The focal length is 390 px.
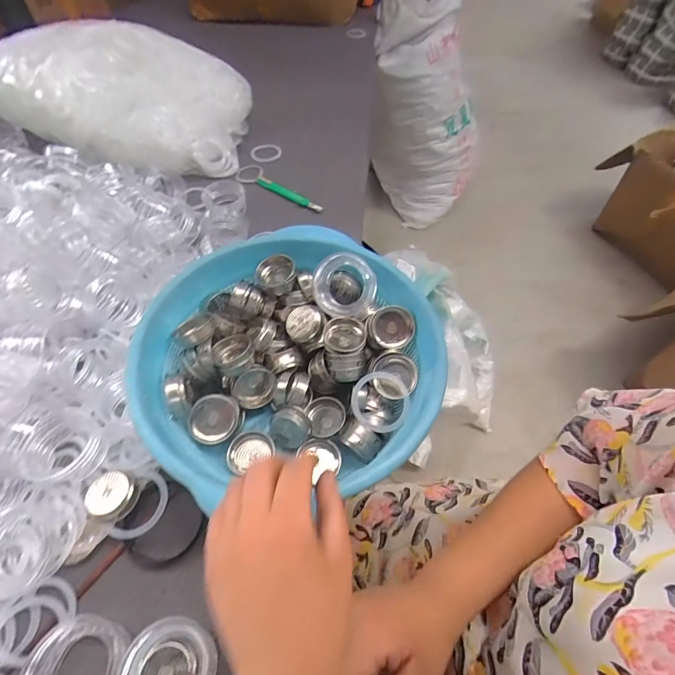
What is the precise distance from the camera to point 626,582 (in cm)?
21.7

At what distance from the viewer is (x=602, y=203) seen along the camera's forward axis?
5.365ft

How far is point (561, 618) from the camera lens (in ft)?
0.78

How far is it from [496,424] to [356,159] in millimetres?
1133

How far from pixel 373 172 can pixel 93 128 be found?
116.4cm

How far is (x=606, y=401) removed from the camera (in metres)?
0.36

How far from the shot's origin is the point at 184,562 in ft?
1.25

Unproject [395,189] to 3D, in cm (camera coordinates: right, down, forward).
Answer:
(25.7, -64.7, 165.1)

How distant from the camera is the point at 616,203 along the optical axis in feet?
4.70

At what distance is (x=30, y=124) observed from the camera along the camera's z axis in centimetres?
73.6

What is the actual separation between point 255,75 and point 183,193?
861 millimetres

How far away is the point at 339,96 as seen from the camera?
1.29 meters

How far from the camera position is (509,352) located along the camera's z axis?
1.25 metres

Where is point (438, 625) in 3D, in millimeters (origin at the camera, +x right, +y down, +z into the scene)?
(71, 198, 277)

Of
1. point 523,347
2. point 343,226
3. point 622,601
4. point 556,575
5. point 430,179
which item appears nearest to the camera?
point 622,601

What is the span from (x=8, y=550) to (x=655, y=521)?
0.50 meters

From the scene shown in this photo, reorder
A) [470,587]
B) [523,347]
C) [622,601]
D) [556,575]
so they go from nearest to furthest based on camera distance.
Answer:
[622,601] < [556,575] < [470,587] < [523,347]

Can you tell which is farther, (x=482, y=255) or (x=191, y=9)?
(x=482, y=255)

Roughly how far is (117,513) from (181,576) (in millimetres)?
82

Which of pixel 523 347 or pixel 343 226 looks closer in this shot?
pixel 523 347

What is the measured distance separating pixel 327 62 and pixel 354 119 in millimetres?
242

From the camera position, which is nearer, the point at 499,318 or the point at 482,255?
the point at 499,318

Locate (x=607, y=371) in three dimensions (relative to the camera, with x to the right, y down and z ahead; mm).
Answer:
(892, 106, 1242)
